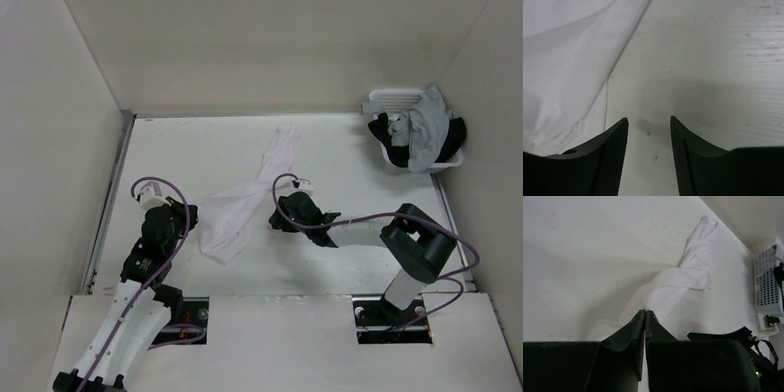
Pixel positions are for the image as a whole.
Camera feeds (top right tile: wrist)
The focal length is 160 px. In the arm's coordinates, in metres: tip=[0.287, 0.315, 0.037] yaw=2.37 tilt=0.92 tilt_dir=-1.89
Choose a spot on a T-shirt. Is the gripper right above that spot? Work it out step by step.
T-shirt: at (563, 61)
Going straight down, the gripper lands at: (657, 117)
Error right in the image: about -0.146 m
Error up in the image: about 0.068 m
Image right, in the arm's axes = (cos(yaw), sin(yaw)) = (cos(2.37), sin(2.37)) = (-0.717, 0.697)
Image up, in the arm's axes = (-sin(yaw), cos(yaw)) = (-0.697, -0.717)
Move = error right * image right + error up * image up = -0.146 * (-0.717, 0.697) + 0.068 * (-0.697, -0.717) = (0.057, -0.151) m
Goal = tip + move = (0.287, 0.315) + (0.057, -0.151) = (0.344, 0.164) m
Distance to move = sqrt(0.057^2 + (-0.151)^2) = 0.161 m
Lined up (within 0.02 m)? 0.161 >= 0.02, so no
